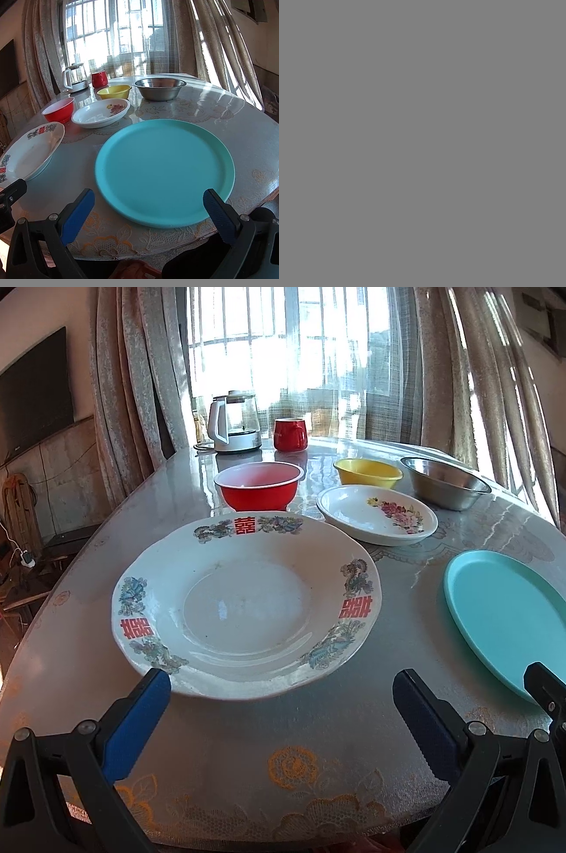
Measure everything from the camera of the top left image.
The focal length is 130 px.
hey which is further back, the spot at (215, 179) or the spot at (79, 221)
That's the spot at (215, 179).
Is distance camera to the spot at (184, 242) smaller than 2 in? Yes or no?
no
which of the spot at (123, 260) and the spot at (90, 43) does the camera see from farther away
The spot at (90, 43).
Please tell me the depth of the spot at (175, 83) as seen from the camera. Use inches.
The spot at (175, 83) sits about 16.1 in away.
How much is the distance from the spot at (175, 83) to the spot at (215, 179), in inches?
It's about 14.1 in.
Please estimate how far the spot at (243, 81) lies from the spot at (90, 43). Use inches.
Straight line: 57.9 in.
